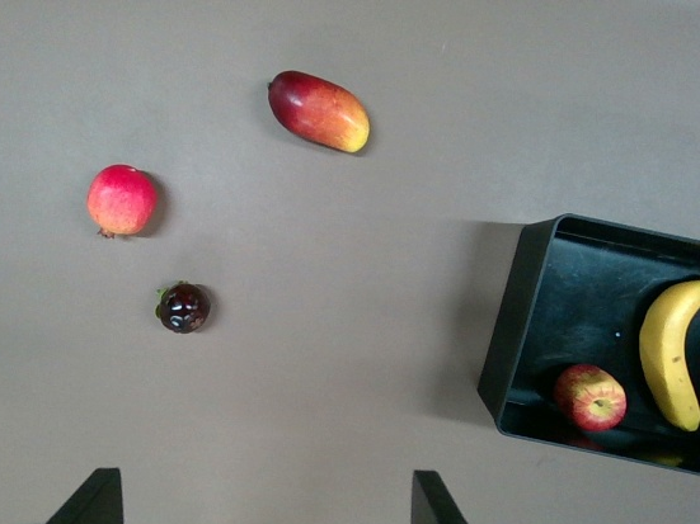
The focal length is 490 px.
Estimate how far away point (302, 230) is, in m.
0.60
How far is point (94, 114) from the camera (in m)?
0.59
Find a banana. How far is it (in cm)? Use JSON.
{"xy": [672, 354], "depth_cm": 56.0}
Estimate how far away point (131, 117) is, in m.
0.59
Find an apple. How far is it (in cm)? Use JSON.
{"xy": [590, 399], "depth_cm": 55.4}
